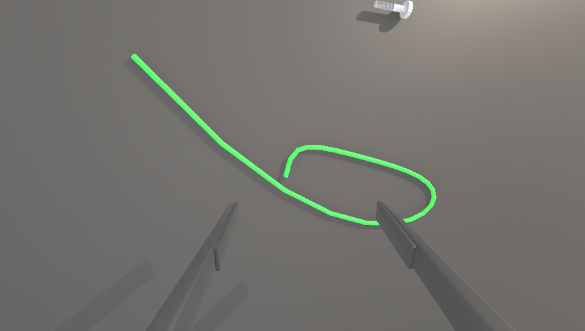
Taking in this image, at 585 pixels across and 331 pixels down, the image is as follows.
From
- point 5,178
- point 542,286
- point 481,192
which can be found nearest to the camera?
point 5,178

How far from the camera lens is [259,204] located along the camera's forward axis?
0.172 m

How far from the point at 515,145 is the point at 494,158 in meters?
0.020

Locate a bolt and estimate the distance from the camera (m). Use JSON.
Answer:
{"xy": [396, 7], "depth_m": 0.156}

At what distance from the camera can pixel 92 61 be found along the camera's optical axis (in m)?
0.139

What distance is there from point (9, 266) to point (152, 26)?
6.48 inches

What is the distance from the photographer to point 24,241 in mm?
150

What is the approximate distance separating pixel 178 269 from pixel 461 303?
6.33 inches

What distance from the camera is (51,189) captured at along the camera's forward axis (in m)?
0.147

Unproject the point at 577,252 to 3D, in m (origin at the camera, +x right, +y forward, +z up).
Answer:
(0.265, 0.236, -0.080)

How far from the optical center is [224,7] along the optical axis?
14.5 cm

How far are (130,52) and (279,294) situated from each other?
18.3 centimetres

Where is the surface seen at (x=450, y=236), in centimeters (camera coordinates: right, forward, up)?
(12.8, 20.6, -5.8)

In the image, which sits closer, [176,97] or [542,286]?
[176,97]

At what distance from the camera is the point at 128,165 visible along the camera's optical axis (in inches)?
5.99

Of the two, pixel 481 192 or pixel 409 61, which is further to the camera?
pixel 481 192

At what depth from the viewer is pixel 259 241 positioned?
0.177 m

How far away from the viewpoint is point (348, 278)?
19.6 centimetres
